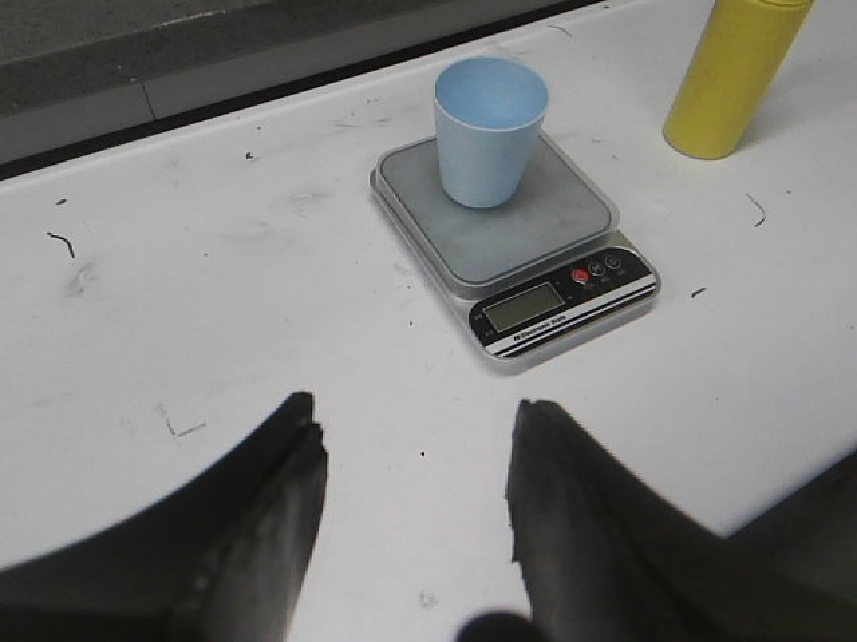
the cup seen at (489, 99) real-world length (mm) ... 100
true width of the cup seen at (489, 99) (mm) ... 66
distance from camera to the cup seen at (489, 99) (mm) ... 458
